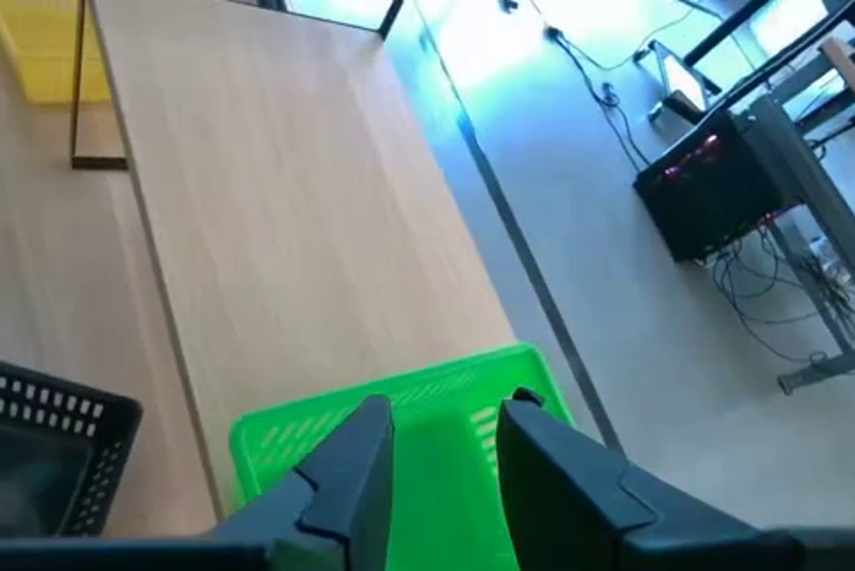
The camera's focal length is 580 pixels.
The distance from the camera to the green basket @ column 417, row 464 is 28 cm.
To point straight at the green basket @ column 417, row 464, the robot's hand shifts in its camera picture down.
